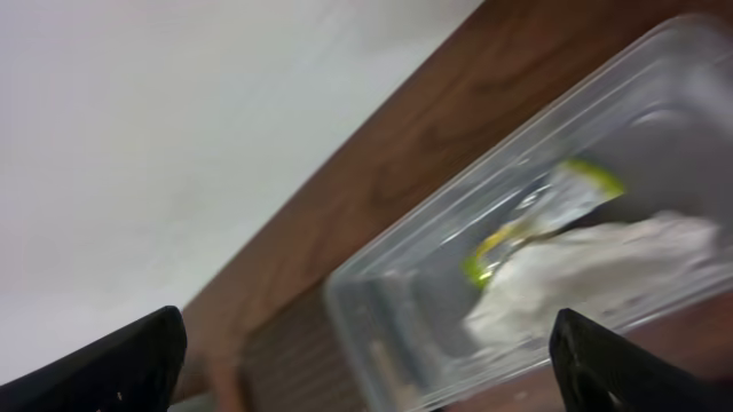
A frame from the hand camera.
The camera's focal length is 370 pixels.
depth separation the spot at pixel (379, 239) to the spot at pixel (181, 203) = 117mm
depth separation the spot at pixel (675, 294) to the spot at pixel (353, 142) = 210mm
depth separation the spot at pixel (133, 341) to the spot at pixel (119, 230) = 359mm
dist the spot at pixel (181, 203) to the spot at pixel (606, 134) = 439mm
the spot at pixel (606, 134) depth = 295mm
